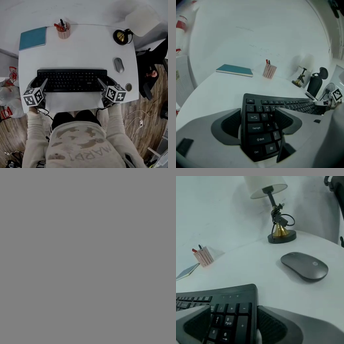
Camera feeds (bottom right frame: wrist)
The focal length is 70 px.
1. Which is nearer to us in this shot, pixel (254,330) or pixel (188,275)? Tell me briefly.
Pixel (254,330).
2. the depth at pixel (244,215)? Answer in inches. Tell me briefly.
I'd say 14.6 inches.
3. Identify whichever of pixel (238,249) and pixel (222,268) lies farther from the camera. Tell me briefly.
It would be pixel (238,249).
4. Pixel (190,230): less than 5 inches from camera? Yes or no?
No.
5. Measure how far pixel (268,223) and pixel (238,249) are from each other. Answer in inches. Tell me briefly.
8.8 inches or so.
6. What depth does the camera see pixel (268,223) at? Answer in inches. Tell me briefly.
I'd estimate 16.3 inches.
